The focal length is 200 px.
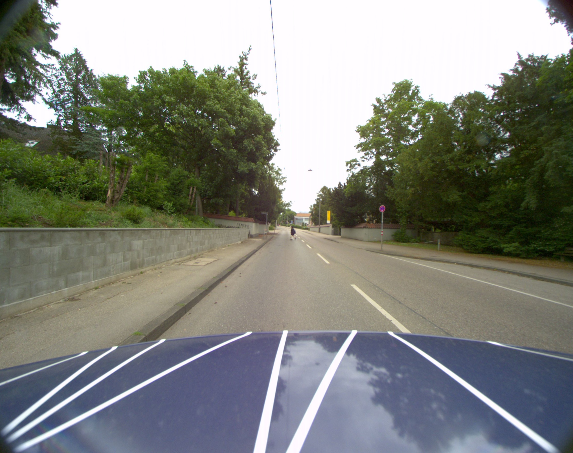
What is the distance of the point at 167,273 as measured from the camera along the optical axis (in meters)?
6.21

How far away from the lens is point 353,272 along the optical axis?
23.1 ft

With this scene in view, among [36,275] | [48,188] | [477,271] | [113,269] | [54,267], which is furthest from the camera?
[477,271]

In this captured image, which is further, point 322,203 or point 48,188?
point 322,203

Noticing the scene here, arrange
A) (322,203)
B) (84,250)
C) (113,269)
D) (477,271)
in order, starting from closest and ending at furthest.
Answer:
1. (84,250)
2. (113,269)
3. (477,271)
4. (322,203)

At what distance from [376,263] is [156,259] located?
8.50 metres

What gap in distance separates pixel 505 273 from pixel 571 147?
583cm

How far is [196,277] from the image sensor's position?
602 centimetres

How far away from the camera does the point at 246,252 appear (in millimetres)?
12064

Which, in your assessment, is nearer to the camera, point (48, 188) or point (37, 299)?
point (37, 299)

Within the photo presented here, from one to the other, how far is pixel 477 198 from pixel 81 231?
18931mm

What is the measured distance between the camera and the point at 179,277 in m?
5.88

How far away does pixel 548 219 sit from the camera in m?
11.2

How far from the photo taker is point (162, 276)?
593 centimetres

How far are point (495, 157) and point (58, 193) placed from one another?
2107cm

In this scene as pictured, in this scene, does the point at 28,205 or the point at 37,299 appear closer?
the point at 37,299

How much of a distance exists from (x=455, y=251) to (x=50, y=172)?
2069 centimetres

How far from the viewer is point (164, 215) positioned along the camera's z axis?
36.5ft

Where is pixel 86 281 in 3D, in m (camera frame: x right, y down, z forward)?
(-3.92, 1.08, 3.97)

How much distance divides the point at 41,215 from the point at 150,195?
15.4ft

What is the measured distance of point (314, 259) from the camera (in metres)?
9.78

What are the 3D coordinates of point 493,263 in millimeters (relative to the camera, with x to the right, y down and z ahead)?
(9894, 1756, 9796)

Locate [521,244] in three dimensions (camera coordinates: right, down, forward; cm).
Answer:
(1457, 110, 1270)
